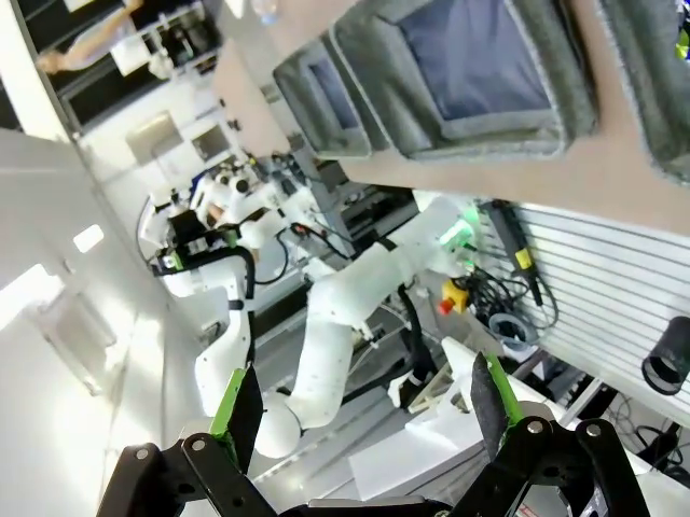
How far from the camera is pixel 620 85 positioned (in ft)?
0.847

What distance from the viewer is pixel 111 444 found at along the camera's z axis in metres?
2.070

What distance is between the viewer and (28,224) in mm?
2623

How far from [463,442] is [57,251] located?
366.6 centimetres

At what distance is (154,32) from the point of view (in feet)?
13.359

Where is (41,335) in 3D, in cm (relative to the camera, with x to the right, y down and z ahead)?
(-200.0, 44.6, 204.0)

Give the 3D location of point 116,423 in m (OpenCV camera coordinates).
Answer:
(-1.581, 1.087, 2.289)

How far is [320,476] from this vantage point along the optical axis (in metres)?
3.675

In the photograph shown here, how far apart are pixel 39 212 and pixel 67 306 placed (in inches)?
45.92

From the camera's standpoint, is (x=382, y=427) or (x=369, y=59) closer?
(x=369, y=59)

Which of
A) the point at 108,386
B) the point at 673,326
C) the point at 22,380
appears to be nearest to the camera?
the point at 673,326

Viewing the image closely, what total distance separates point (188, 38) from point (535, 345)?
17.480 feet

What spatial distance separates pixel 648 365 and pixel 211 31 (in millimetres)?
5603

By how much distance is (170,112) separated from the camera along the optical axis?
17.630 ft

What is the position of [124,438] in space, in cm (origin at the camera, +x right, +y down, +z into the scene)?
(-150.6, 117.5, 224.5)

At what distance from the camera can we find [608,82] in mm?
267

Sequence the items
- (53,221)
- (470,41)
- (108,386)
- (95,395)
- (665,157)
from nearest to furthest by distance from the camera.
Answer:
1. (665,157)
2. (470,41)
3. (95,395)
4. (108,386)
5. (53,221)

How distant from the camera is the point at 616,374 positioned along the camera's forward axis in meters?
0.674

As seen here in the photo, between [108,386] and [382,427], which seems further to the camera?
[382,427]

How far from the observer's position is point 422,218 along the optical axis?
0.912 meters

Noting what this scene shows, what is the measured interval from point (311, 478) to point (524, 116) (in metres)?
4.074

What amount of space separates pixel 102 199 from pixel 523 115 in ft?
20.955
